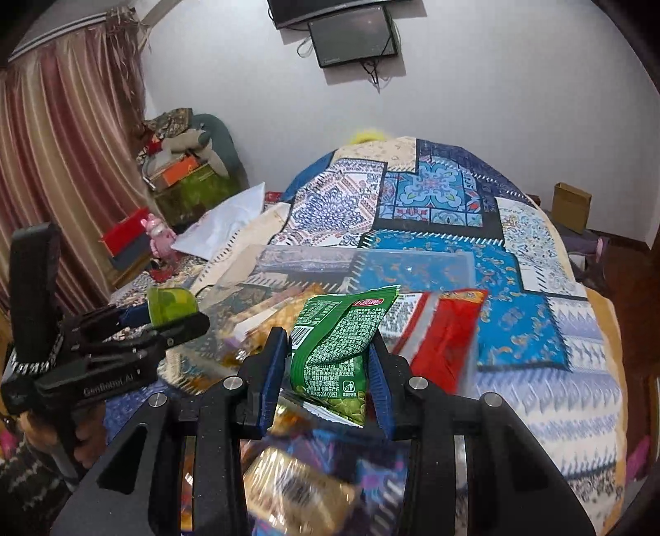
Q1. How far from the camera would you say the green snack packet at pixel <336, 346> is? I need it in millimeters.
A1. 107 millimeters

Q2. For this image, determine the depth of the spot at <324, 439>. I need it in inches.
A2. 7.0 inches

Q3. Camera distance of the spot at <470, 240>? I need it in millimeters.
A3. 361 millimeters

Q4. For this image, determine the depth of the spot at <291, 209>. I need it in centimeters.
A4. 50.0 centimeters

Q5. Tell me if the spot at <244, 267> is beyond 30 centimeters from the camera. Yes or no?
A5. Yes

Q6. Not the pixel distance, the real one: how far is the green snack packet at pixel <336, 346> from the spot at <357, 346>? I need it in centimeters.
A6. 0.9 centimeters

